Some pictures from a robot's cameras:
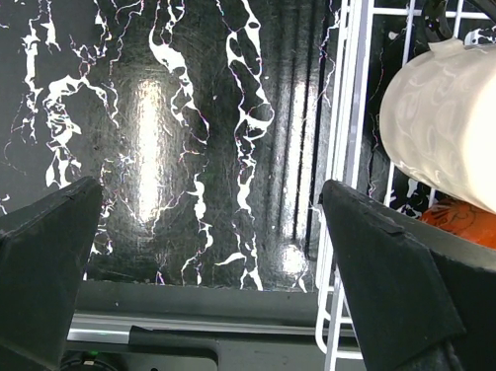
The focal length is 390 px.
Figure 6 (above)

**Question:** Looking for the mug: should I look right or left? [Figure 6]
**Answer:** right

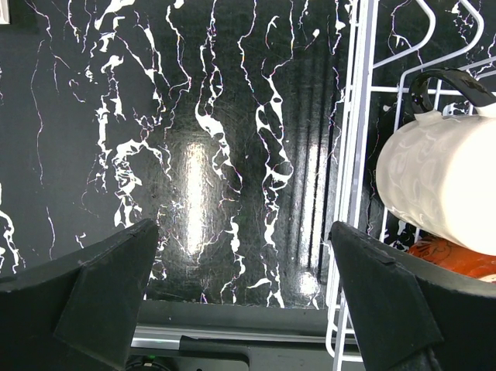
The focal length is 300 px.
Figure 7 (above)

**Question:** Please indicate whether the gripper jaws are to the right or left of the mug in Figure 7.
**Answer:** left

